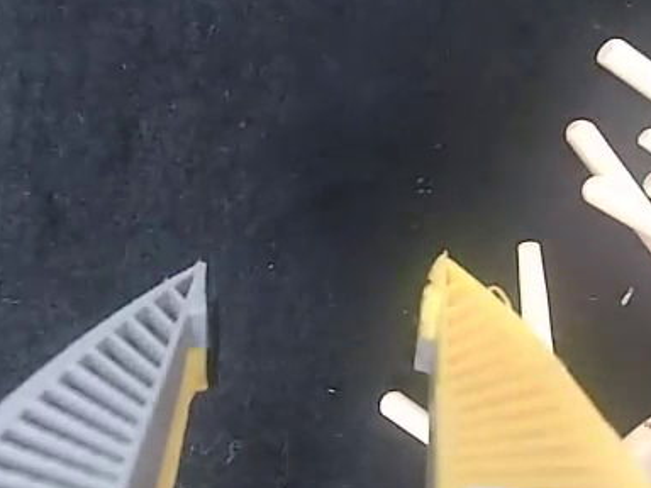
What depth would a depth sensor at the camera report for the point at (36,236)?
0.144 m

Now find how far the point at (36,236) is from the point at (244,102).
0.047 m

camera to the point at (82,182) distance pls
0.141 m

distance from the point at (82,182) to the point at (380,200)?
0.056 m

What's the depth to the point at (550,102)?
0.143 m

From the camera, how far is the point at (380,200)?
0.147 m

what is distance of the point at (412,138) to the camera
0.143 m

